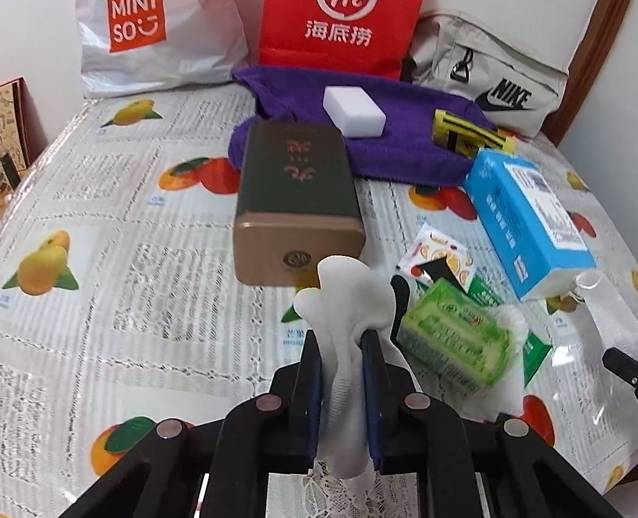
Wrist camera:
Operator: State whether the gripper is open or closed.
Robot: The gripper is closed around a soft white item, with its fingers held slightly apart by it.
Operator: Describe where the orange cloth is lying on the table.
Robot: The cloth is purple, not orange, and it lies toward the back of the table in front of the bags.
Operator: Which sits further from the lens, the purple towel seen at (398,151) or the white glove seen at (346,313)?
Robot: the purple towel
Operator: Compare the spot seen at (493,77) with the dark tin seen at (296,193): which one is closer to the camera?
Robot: the dark tin
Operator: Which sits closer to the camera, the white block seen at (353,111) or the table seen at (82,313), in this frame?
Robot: the table
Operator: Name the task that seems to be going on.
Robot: Picking up or moving a white glove
